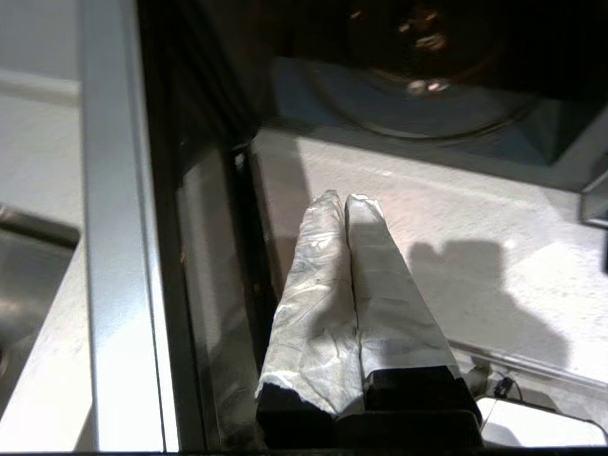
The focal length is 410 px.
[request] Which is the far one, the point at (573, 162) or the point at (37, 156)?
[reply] the point at (37, 156)
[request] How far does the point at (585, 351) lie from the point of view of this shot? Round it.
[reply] 39 cm
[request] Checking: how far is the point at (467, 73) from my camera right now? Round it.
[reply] 46 cm
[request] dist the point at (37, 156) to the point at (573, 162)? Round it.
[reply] 65 cm
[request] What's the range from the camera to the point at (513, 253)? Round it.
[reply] 42 cm
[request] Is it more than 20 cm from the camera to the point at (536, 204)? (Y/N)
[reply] Y
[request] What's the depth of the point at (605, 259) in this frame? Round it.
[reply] 41 cm
